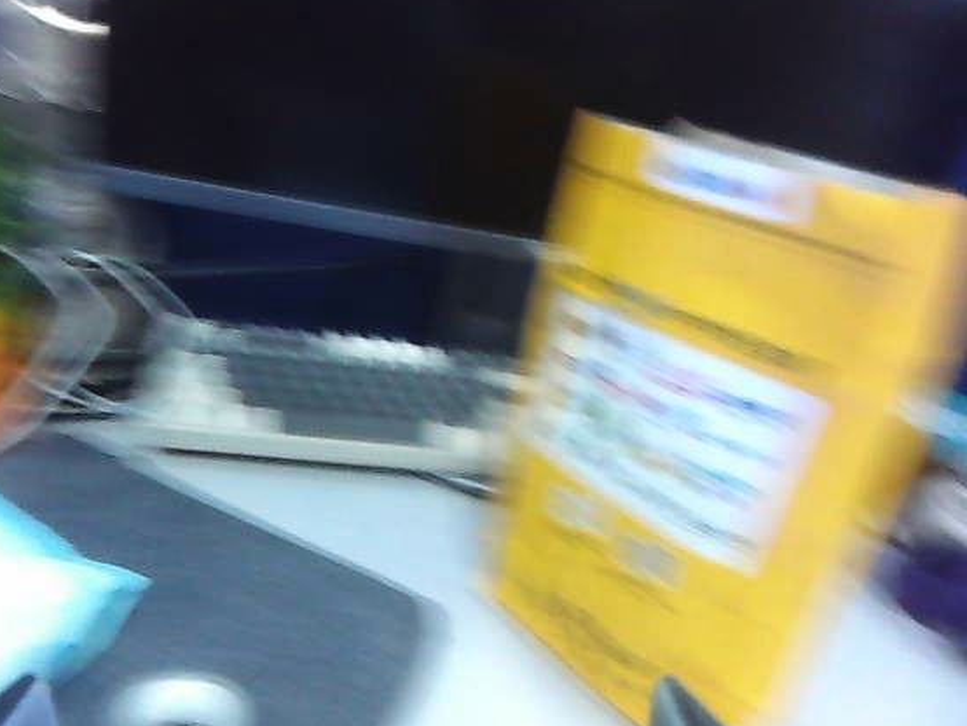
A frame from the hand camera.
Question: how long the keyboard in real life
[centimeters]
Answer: 27.0

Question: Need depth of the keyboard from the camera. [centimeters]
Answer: 56.5

